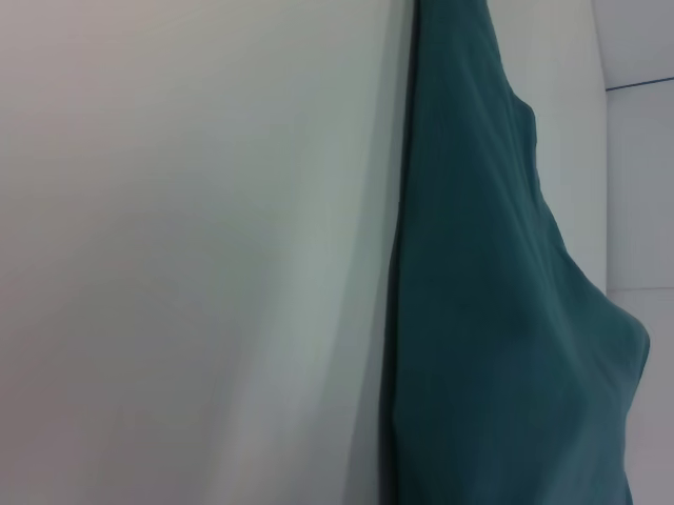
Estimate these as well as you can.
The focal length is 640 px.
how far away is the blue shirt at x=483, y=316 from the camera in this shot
That's 19.9cm.
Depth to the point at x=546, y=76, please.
Maybe 54.6cm.
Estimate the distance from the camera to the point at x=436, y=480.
Maybe 18.6cm.
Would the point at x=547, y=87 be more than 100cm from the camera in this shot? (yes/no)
no
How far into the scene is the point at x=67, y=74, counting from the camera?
That's 10.4cm.
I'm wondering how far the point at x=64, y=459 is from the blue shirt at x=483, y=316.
Looks like 13.4cm.
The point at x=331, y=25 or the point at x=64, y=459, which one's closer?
The point at x=64, y=459 is nearer.
